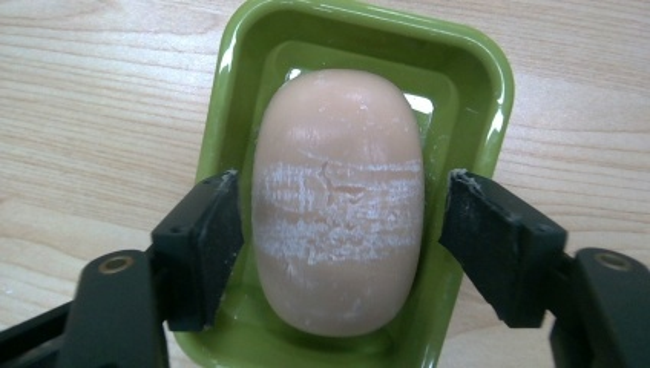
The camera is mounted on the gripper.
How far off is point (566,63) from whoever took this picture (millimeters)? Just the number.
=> 131
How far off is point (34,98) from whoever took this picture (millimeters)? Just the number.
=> 146
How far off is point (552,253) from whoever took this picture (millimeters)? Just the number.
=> 66
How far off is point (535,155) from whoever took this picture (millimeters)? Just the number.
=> 135
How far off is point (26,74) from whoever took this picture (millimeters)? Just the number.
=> 145
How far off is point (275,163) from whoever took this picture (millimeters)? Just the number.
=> 88
